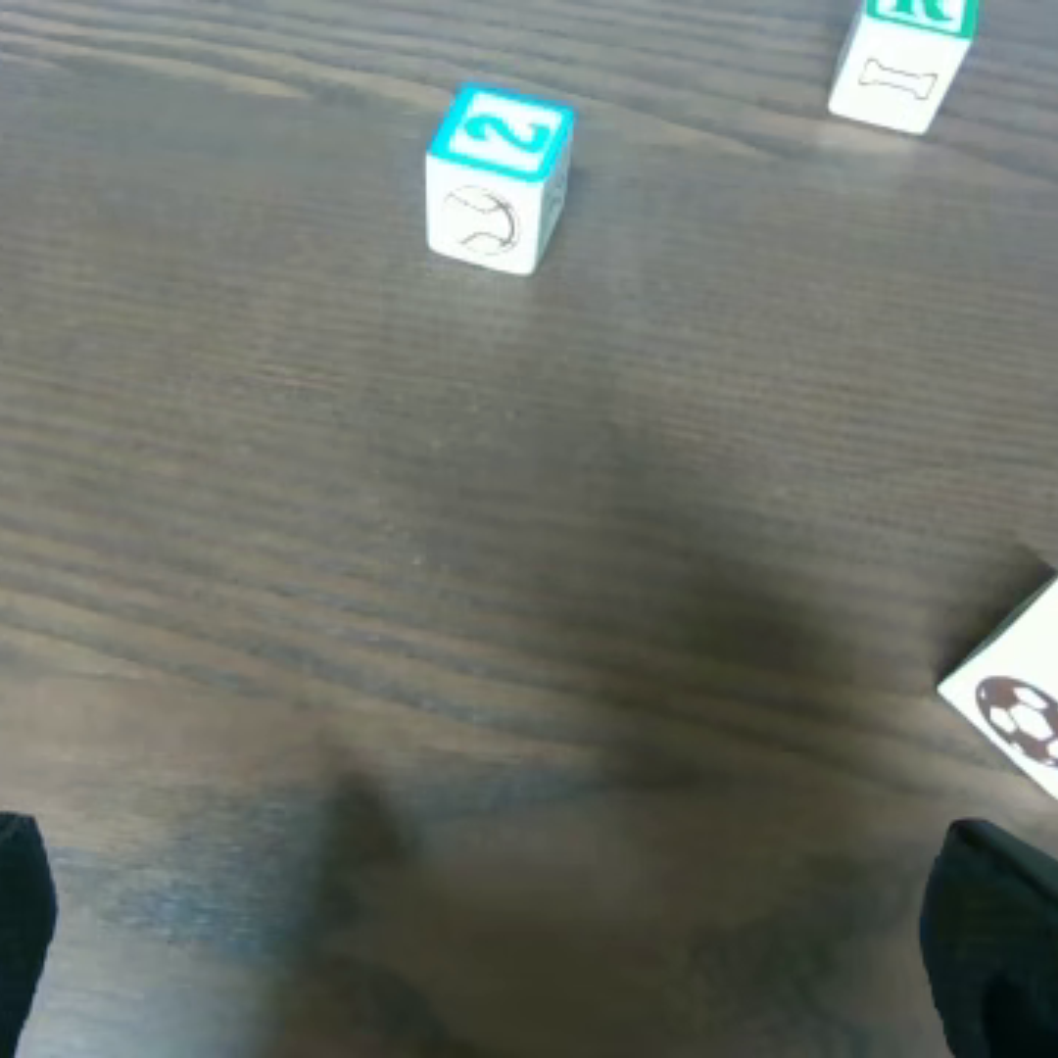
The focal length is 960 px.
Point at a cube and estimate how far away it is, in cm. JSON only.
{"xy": [504, 142], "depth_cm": 22.5}
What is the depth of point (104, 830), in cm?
17.7
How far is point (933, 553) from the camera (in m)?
0.209
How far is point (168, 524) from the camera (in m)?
0.208
